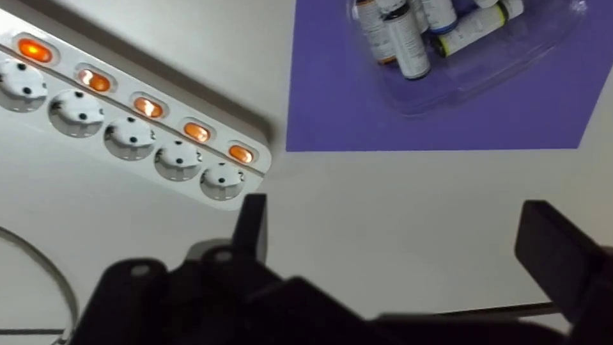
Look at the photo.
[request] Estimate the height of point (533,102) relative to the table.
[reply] 0.0 cm
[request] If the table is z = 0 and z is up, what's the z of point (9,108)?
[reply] 2.7 cm
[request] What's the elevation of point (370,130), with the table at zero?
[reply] 0.0 cm
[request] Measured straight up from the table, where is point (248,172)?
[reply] 3.9 cm
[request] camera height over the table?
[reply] 38.6 cm
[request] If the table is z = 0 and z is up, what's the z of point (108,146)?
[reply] 2.7 cm
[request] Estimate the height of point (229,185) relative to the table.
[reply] 2.2 cm
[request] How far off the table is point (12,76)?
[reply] 2.1 cm
